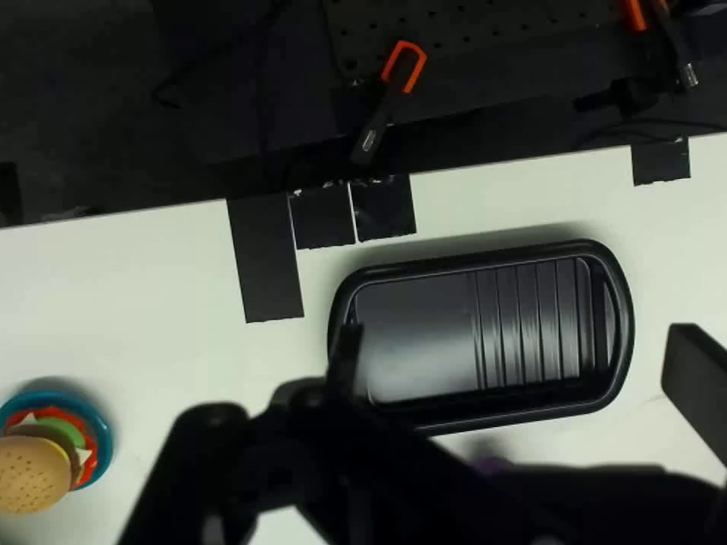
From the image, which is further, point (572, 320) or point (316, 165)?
point (316, 165)

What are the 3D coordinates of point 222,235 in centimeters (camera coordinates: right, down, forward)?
(-11.9, -3.1, 48.1)

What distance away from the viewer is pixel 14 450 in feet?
1.461

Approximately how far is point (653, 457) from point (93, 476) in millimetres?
512

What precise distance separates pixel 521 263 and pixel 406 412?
0.549 ft

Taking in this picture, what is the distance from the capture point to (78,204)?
1.221 metres

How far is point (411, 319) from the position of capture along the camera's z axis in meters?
0.484

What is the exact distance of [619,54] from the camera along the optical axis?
473 millimetres

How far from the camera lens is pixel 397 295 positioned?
18.87 inches

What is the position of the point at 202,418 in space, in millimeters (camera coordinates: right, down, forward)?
(-31, 28, 109)

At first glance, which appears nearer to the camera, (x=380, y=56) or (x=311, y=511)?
(x=311, y=511)

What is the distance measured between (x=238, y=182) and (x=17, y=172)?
1.491 feet

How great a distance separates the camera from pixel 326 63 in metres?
0.478

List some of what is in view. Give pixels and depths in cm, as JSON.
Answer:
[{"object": "black ridged tray", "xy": [522, 325], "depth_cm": 48.4}]

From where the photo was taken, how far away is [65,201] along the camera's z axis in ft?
4.005

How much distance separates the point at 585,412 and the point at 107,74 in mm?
1124

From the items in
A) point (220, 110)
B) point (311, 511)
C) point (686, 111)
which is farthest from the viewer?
point (686, 111)

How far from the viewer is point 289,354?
0.501 m
